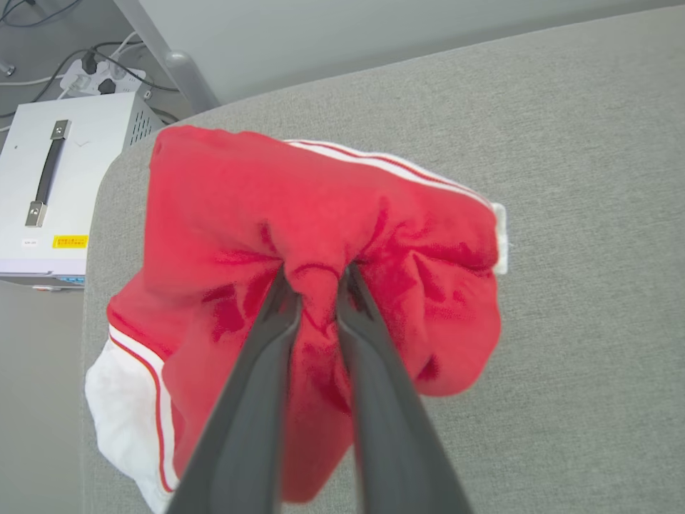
i need the depth for the surface at (31, 56)
Answer in millimeters. 864 mm
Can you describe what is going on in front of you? My two gripper fingers are pinching a bunched-up red cloth with white trim above a grey surface. To the upper left, beyond the edge of the surface, there is a white case with a black handle, along with a power strip and some cables.
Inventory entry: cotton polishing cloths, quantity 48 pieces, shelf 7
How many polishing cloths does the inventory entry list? The entry lists 48 pieces.
please estimate depth for the yellow sticker at (70, 241)
Answer in millimeters. 500 mm
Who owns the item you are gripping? I can't tell from the photo who owns it.
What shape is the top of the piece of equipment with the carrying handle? Roughly rectangular
What depth would a depth sensor at the camera report for the surface at (546, 170) (millimeters)? 264 mm
Let me know the depth of the white box at (56, 186). Answer in millimeters. 528 mm
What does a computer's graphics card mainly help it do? Render images and video
